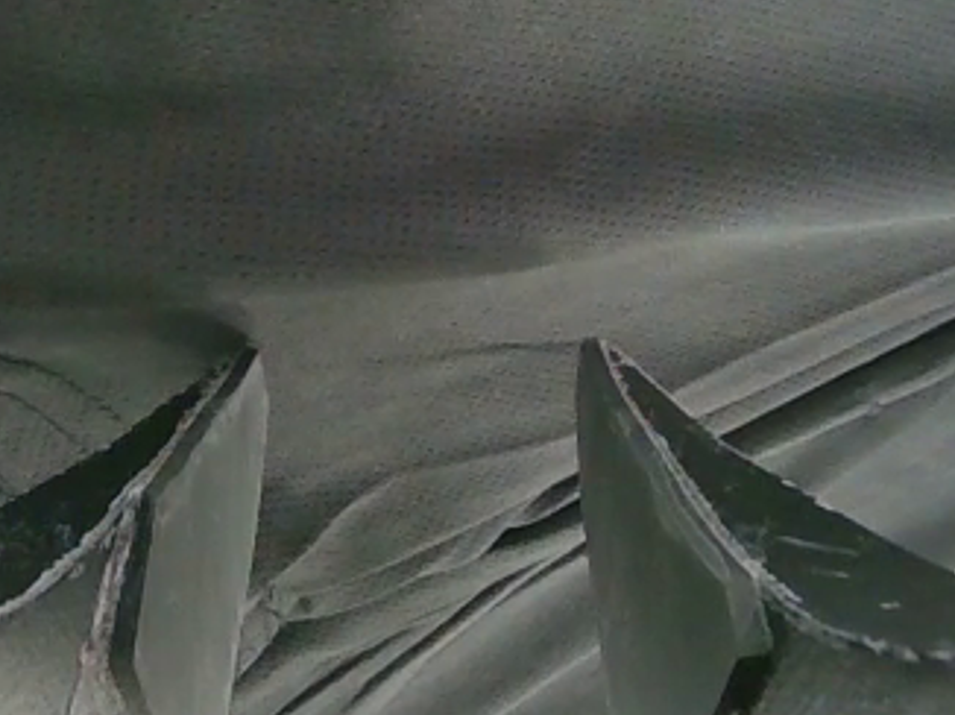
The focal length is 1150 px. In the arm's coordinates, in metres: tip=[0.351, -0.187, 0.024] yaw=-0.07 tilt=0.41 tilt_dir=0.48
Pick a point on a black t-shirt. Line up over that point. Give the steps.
Black t-shirt: at (856, 48)
Where the gripper would land: (397, 342)
Gap right in the picture ~ 0.066 m
Gap up in the picture ~ 0.031 m
Picture right, in the arm's axes = (cos(yaw), sin(yaw)) = (cos(-0.07), sin(-0.07)) = (0.998, -0.070)
Picture up, in the arm's axes = (-sin(yaw), cos(yaw)) = (0.070, 0.998)
Move = gap right * picture right + gap up * picture up = 0.066 * (0.998, -0.070) + 0.031 * (0.070, 0.998) = (0.068, 0.026) m
New position = tip + move = (0.351, -0.187) + (0.068, 0.026) = (0.419, -0.161) m
Length of the move = sqrt(0.068**2 + 0.026**2) = 0.073 m
Already lined up (within 0.02 m)? 0.073 >= 0.02, so no
